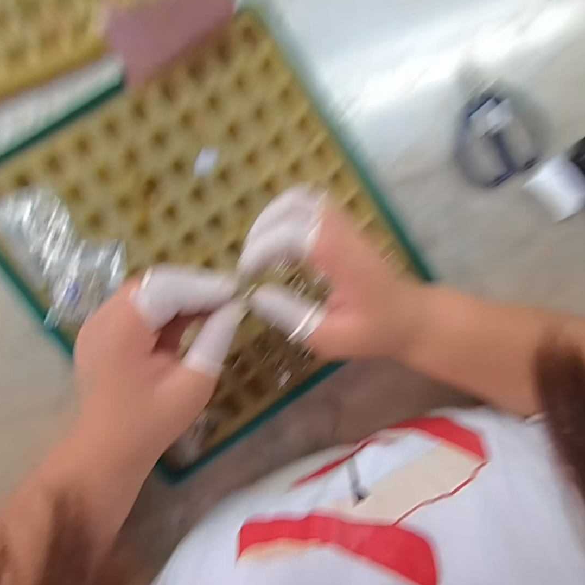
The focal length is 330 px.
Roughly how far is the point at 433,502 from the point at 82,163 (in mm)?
341

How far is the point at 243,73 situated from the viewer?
0.26m

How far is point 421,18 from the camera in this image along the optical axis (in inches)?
11.98

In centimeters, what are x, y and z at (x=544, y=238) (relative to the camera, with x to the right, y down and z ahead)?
(24.4, -5.1, 30.8)

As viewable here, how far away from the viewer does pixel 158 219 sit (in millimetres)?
263

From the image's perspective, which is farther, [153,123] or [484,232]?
[484,232]

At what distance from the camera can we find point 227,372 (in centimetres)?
26.8

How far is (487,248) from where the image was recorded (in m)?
0.30

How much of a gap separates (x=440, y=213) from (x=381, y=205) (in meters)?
0.06

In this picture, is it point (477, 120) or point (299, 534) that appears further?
point (477, 120)

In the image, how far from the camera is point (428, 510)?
0.19 meters

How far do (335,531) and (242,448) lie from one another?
11.5cm

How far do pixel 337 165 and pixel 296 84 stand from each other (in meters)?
0.07

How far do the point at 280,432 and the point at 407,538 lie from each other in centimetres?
13.2

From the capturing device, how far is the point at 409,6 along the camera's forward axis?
0.30m

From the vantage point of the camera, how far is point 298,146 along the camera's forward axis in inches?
10.57

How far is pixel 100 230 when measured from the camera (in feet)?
0.85

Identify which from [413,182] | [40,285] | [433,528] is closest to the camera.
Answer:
[433,528]

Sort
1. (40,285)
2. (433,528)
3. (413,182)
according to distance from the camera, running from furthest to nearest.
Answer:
(413,182)
(40,285)
(433,528)

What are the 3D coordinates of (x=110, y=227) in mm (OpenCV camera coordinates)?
(-138, -49, 259)

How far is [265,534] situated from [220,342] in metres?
0.14

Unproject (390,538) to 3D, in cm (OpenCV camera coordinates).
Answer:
(5.9, 14.8, 18.8)

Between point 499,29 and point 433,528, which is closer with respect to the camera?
point 433,528
